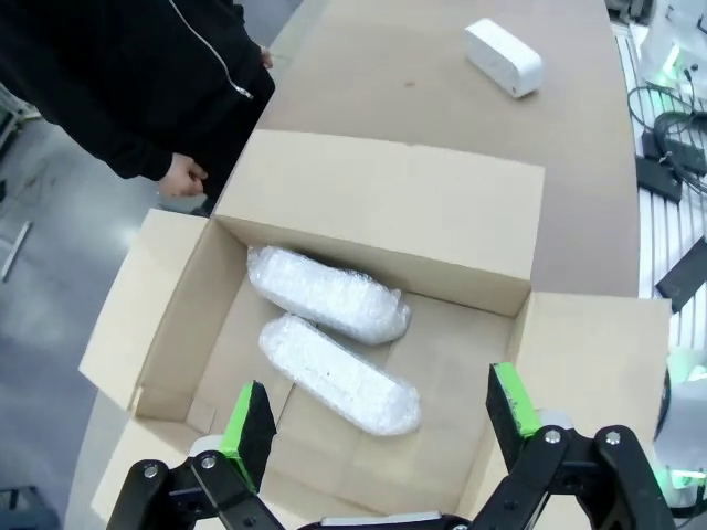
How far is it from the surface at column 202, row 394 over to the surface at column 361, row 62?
I get 58.6cm.

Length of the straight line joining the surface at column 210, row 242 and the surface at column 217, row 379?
17.1cm or so.

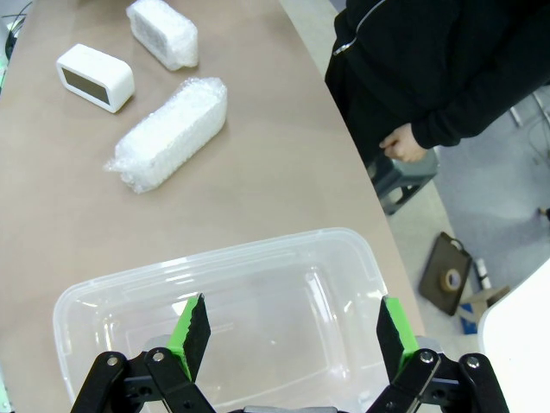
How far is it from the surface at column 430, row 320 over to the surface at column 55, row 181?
I get 159.9cm.

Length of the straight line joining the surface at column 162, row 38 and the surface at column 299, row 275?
40.3cm or so.

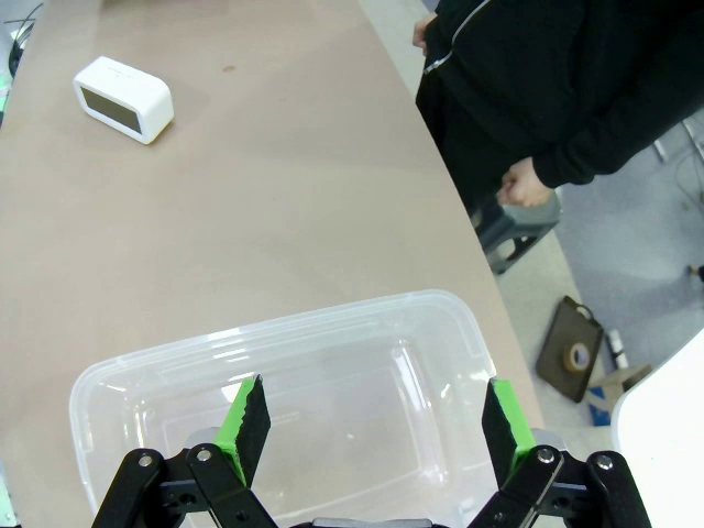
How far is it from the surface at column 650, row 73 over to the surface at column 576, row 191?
I get 166.0cm.

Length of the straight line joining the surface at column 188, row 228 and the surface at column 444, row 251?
28.6cm or so.

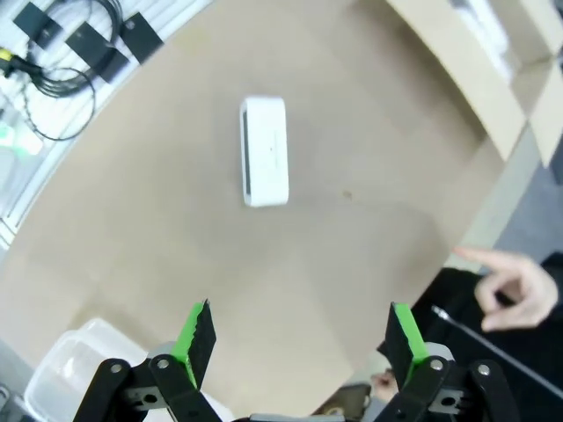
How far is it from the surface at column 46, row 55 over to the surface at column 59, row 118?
I get 14.7cm.

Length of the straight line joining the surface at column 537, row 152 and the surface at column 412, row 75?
205.5cm or so.

